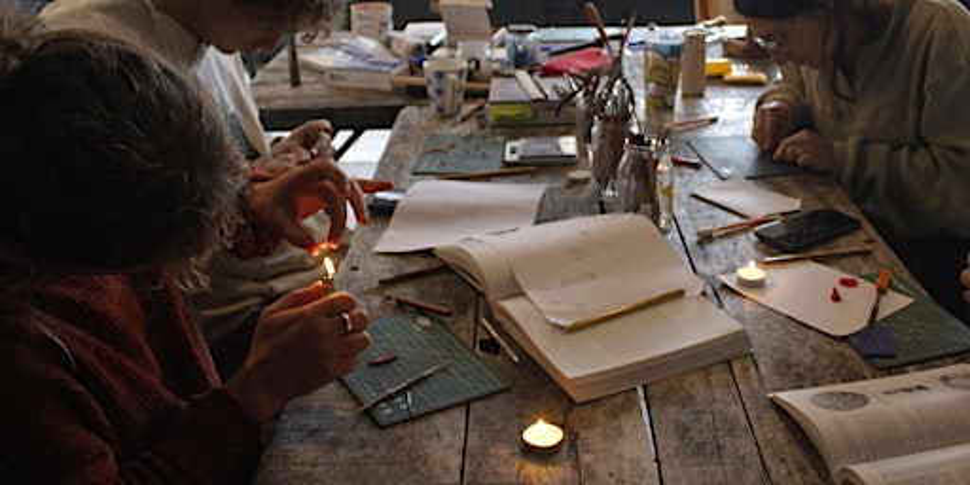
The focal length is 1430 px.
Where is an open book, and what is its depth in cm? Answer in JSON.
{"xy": [593, 290], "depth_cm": 167.9}
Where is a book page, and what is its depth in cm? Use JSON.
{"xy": [624, 338], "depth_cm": 159.1}
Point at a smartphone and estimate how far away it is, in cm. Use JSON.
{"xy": [806, 230], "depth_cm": 188.4}
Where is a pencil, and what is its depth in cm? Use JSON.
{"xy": [626, 309], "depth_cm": 163.7}
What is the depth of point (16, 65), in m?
1.234
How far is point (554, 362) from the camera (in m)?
1.545
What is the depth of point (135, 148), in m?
1.249
